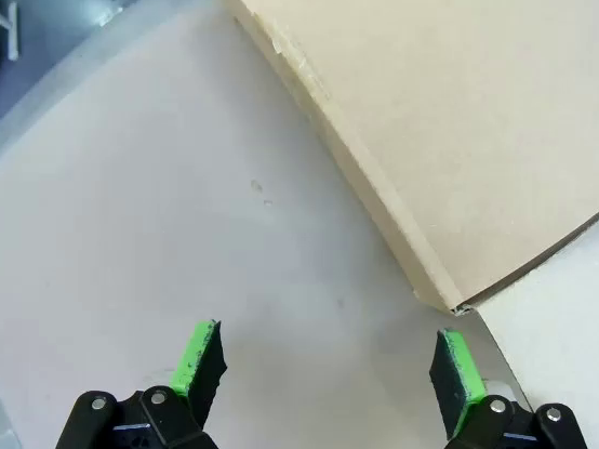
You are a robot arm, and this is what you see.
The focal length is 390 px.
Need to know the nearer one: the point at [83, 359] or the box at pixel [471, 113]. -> the box at pixel [471, 113]
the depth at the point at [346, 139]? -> 14.2 cm
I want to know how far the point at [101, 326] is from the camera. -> 26.3 cm
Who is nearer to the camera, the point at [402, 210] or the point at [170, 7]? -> the point at [402, 210]
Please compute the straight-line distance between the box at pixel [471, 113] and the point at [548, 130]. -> 3.2 cm
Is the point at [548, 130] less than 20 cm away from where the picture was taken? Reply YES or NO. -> YES
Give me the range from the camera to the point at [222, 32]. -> 28.1 cm
